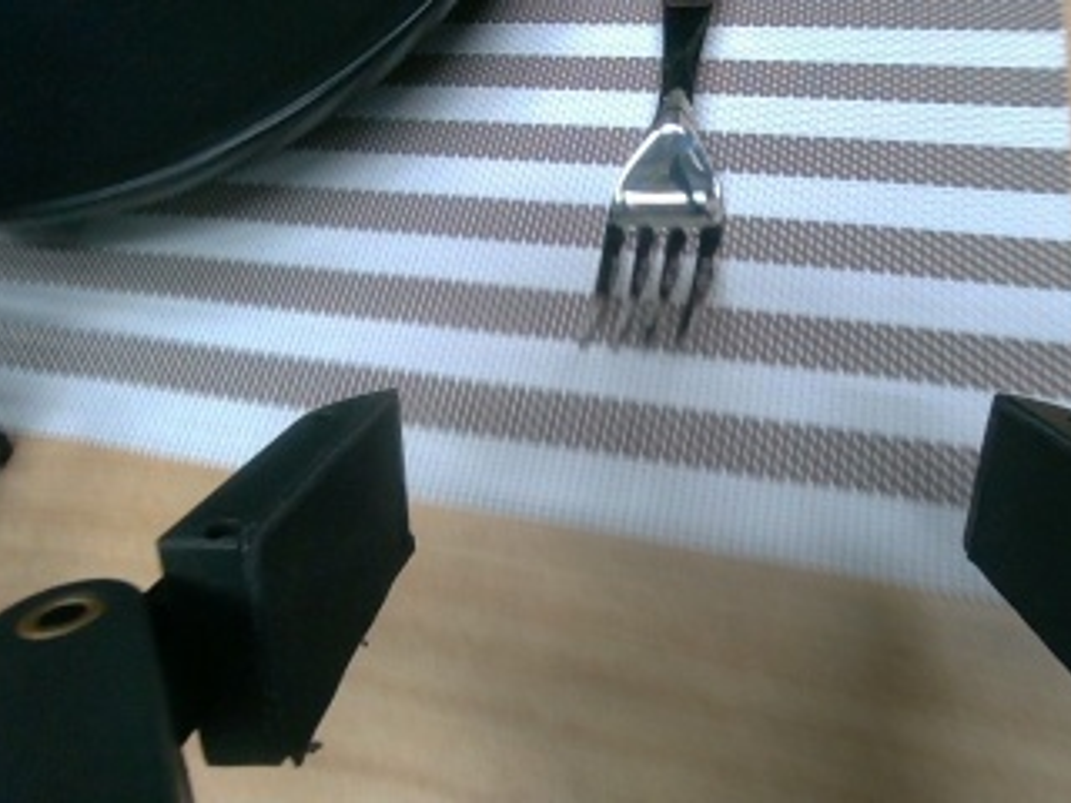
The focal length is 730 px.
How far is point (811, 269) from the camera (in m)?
0.146
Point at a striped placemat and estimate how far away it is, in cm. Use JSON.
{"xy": [376, 262], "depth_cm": 16.5}
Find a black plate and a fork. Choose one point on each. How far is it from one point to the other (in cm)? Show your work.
Black plate: at (85, 105), depth ≈ 19.1 cm
Fork: at (667, 205), depth ≈ 15.5 cm
Gap in the image plane ≈ 15.6 cm
Depth gap = 19.1 - 15.5 = 3.6 cm
Straight-line distance = √(gap in the image plane² + depth gap²) = √(15.6² + 3.6²) = 16.0 cm
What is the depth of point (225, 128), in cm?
15.0
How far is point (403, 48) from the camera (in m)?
0.160
